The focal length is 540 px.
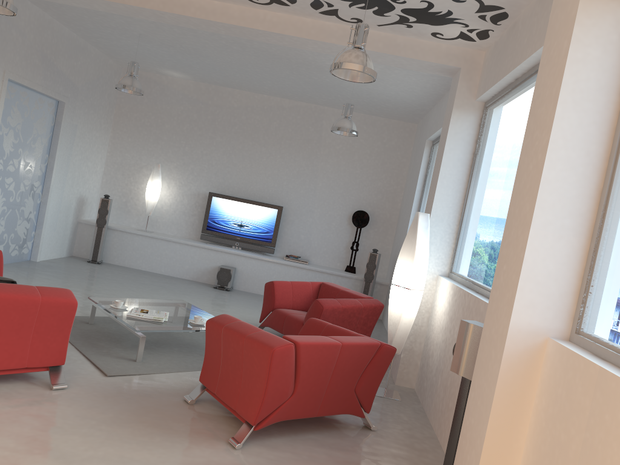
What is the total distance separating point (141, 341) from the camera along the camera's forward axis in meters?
4.64

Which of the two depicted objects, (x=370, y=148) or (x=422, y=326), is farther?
(x=370, y=148)

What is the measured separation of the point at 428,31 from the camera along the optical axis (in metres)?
5.15

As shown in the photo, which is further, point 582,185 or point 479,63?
point 479,63

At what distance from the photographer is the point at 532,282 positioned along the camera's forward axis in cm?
269

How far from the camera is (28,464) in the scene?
280 centimetres

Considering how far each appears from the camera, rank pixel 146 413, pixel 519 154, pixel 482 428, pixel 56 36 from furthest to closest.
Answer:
1. pixel 56 36
2. pixel 519 154
3. pixel 146 413
4. pixel 482 428

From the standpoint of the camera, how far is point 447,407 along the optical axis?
4201 millimetres

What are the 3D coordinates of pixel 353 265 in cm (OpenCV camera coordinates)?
(78, 59, 959)

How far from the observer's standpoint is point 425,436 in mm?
4285

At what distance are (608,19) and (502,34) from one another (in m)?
2.36

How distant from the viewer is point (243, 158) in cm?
984

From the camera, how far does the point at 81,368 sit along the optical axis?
14.0ft

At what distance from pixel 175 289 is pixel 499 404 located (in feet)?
20.6

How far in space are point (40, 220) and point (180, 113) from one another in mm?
3128

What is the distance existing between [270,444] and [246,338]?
73cm

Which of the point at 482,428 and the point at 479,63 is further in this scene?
the point at 479,63

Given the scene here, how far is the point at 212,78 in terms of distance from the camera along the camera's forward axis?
9270 millimetres

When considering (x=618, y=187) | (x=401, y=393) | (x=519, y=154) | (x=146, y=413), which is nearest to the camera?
(x=618, y=187)

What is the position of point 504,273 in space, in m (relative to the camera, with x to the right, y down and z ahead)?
(1.06, 0.22, 2.92)

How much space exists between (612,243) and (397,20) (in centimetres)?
332

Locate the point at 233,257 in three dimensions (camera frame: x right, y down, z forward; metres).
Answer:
(-1.33, 0.44, 9.30)

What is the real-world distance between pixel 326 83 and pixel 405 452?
563 cm
